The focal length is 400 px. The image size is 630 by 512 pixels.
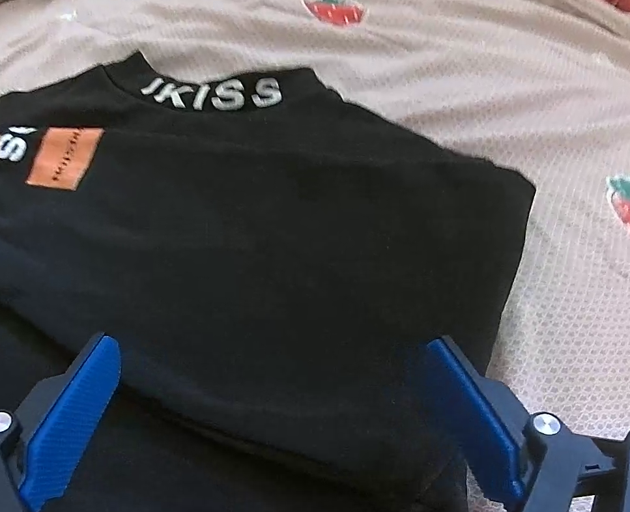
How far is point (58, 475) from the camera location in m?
0.064

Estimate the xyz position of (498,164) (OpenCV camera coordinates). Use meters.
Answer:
(0.108, -0.051, 0.212)

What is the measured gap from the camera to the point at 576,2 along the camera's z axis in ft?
0.967

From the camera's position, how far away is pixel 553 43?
29.3cm

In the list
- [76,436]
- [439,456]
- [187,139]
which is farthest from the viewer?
[187,139]

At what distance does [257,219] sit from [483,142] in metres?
0.144

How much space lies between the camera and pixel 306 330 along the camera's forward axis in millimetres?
153

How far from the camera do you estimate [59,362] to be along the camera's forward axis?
139 mm

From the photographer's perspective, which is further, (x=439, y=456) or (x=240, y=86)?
(x=240, y=86)

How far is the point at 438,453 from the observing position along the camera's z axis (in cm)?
12.5

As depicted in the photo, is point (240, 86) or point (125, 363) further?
point (240, 86)

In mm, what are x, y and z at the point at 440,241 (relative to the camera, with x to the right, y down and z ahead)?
(56, -6, 173)

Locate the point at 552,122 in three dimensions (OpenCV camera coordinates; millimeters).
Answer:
(169, -89, 233)

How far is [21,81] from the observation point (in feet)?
0.880

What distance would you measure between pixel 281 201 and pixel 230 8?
0.757ft

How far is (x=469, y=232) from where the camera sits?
0.577ft

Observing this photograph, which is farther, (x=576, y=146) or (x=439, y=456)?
(x=576, y=146)

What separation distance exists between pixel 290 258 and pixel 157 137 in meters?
0.111

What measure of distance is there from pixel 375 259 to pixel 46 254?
158 millimetres

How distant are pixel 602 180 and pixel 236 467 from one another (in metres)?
0.258

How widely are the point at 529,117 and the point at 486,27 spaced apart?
0.123 metres

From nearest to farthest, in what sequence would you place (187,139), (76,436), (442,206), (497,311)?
(76,436) → (497,311) → (442,206) → (187,139)

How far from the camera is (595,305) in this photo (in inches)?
6.46
